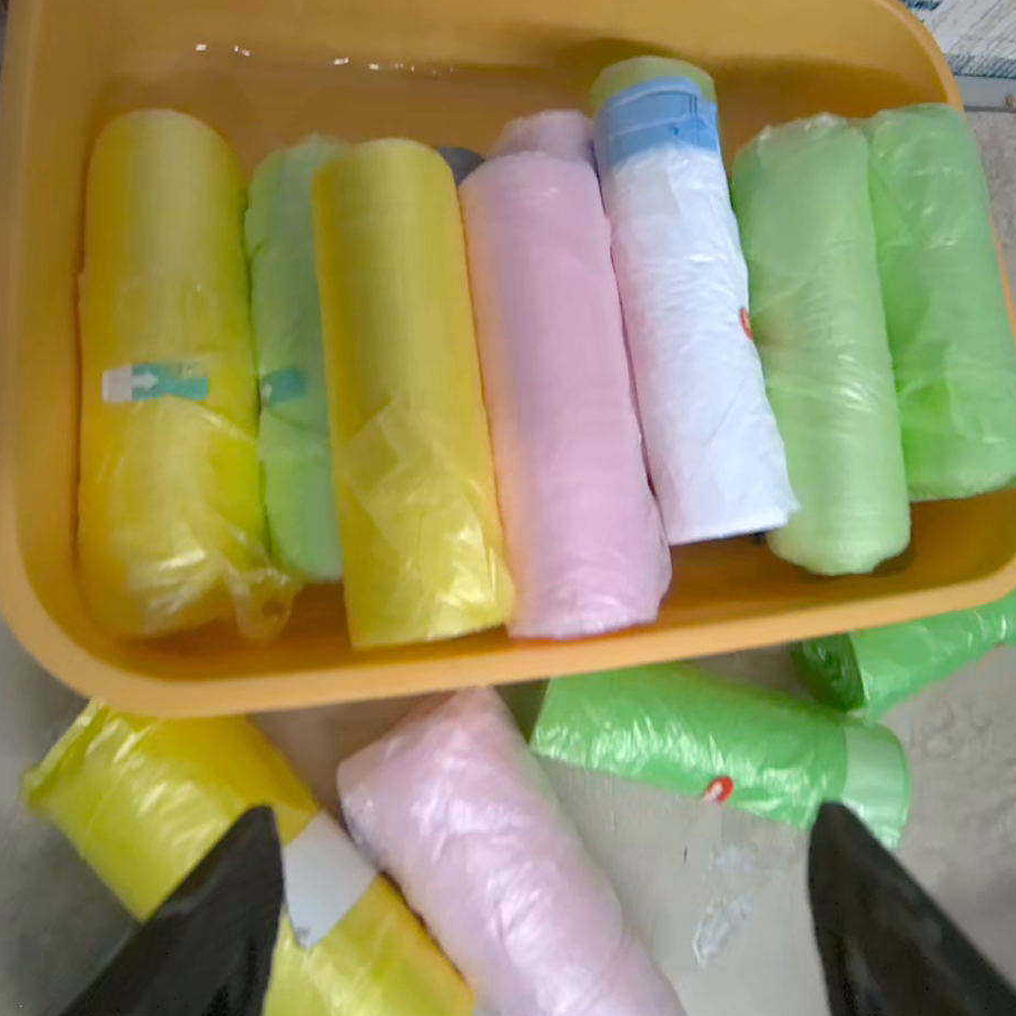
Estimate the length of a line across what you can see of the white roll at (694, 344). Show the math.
Real span: about 15.2 cm
Edges: (636, 58), (733, 535)
Span in the image = sqrt((733 - 636)^2 + (535 - 58)^2) = 487 px
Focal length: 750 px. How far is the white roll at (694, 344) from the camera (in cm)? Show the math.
Depth = focal length * real span / span in the image = 750 * 15.2 / 487 = 23.4 cm
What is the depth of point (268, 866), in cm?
8.9
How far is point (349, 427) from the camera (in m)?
0.195
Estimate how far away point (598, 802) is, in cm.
27.1
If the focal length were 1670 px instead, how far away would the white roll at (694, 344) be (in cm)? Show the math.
Depth = focal length * real span / span in the image = 1670 * 15.2 / 487 = 52.1 cm
